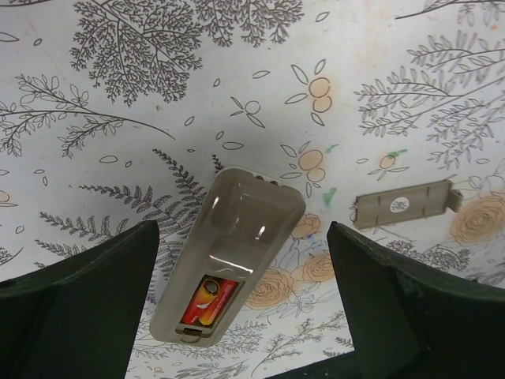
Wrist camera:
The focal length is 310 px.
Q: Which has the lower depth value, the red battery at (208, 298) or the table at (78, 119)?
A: The table, I think.
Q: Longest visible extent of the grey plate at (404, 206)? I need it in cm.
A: around 6.1 centimetres
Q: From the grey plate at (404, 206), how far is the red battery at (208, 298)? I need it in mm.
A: Best guess: 126 millimetres.
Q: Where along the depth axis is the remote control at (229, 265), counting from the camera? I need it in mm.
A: I'd say 165 millimetres.
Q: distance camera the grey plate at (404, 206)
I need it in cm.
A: It's roughly 18.0 centimetres from the lens.
